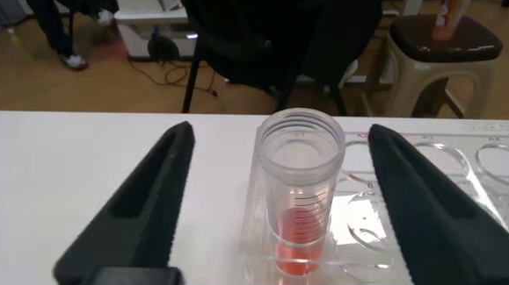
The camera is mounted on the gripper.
Please report the distance between the lens and the surface at (150, 23).
(a) 366.0 centimeters (b) 171.7 centimeters
(b)
Please report the distance between the lens and the surface at (248, 156).
(a) 49.2 centimeters (b) 25.9 centimeters
(b)
Please report the distance between the lens and the surface at (394, 111).
(a) 97.5 centimeters (b) 141.3 centimeters
(a)
Please report the distance between the lens and the surface at (208, 152).
(a) 14.3 centimeters (b) 93.2 centimeters (c) 49.9 centimeters (d) 26.7 centimeters
(d)
Please report the distance between the lens and the surface at (216, 77).
(a) 313.0 centimeters (b) 93.0 centimeters (c) 574.2 centimeters (d) 170.6 centimeters
(d)
Please report the distance between the lens and the surface at (2, 22).
(a) 177.6 centimeters (b) 126.2 centimeters (c) 89.7 centimeters (d) 250.0 centimeters
(d)
Work out how far the surface at (72, 210) is from the camera's viewpoint.
(a) 35.1 centimeters (b) 23.1 centimeters
(b)
Measure how far the surface at (2, 22) and the surface at (208, 152) are from each other.
(a) 326.6 centimeters (b) 174.7 centimeters
(a)
